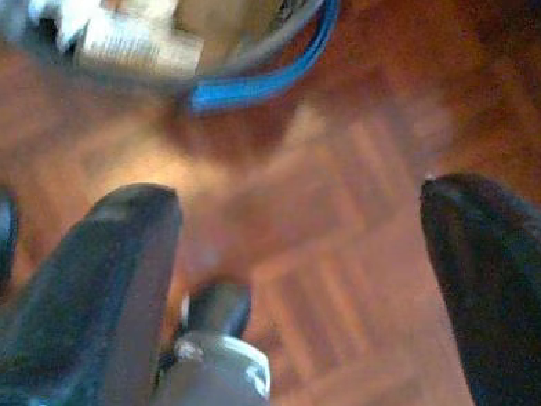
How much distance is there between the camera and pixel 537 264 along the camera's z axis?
68mm

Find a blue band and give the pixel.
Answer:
(267,78)

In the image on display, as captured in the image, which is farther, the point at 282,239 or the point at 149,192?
the point at 282,239

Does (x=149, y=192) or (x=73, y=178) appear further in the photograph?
(x=73, y=178)

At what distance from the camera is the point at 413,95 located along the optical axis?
2.124 feet

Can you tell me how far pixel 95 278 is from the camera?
65 mm

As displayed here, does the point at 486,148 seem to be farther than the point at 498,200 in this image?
Yes

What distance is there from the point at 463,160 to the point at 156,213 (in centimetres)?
62.3

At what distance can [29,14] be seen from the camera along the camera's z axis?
1.347 ft

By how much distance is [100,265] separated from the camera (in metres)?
0.068

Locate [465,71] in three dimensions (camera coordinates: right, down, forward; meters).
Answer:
(0.232, -0.157, 0.646)

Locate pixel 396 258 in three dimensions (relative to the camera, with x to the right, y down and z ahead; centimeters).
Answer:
(14.9, 6.6, 65.7)

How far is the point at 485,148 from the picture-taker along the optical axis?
2.146 feet

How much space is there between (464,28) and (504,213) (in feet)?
2.069

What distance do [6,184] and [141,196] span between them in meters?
0.623

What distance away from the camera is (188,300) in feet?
2.143

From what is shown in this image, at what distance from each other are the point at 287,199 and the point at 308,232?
0.046 m

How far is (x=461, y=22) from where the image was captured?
63.9cm
